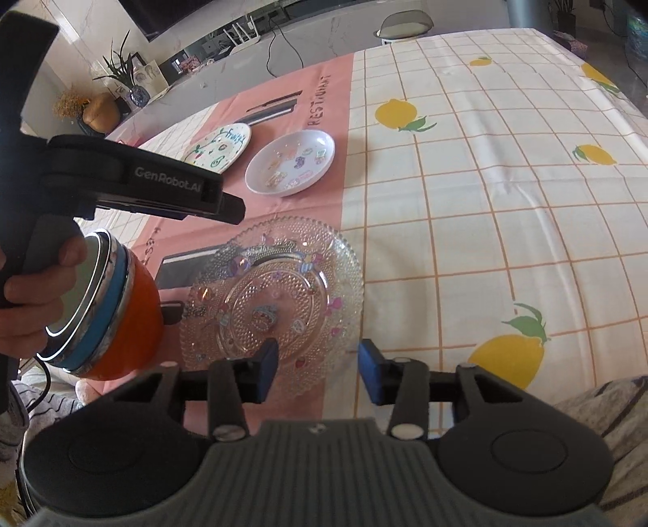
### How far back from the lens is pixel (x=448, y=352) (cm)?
16.1 centimetres

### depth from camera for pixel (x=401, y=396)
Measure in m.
0.074 metres

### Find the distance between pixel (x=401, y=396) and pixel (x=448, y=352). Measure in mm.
103 millimetres

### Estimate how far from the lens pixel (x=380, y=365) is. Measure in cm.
10.1 centimetres

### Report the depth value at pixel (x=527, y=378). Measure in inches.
5.3 inches

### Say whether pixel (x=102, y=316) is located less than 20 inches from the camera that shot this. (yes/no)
Yes

